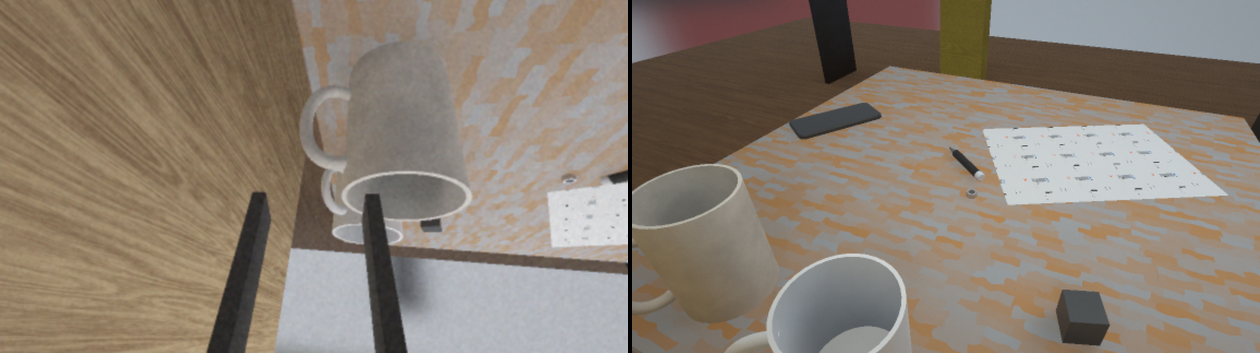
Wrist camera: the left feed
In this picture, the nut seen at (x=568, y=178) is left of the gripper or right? Right
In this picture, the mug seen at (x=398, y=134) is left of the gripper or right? Right
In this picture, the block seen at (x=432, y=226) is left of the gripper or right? Right
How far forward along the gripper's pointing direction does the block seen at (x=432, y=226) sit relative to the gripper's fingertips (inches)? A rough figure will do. 8 inches
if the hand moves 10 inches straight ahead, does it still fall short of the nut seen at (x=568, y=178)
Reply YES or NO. NO
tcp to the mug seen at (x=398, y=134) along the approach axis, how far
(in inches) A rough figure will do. 2 inches
